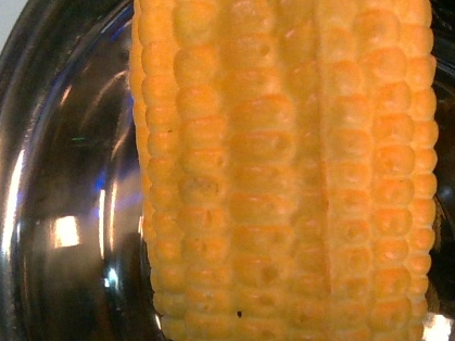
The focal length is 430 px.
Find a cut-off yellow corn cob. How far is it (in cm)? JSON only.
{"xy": [283, 72], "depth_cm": 5.8}
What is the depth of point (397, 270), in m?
0.063
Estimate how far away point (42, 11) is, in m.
0.132
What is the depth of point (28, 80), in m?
0.145
